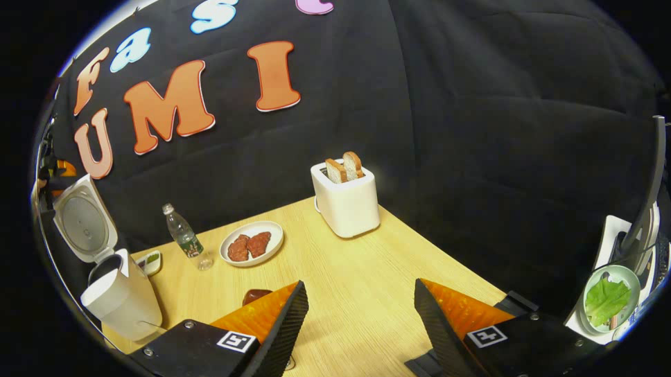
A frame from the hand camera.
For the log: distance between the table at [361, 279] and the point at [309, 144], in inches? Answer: 24.3 inches
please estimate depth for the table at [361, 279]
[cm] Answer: 41.8 centimetres
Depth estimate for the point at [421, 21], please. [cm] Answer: 59.7 centimetres
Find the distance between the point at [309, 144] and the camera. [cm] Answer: 85.8 centimetres
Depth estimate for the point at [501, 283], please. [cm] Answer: 67.3 centimetres
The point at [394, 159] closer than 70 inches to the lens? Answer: yes
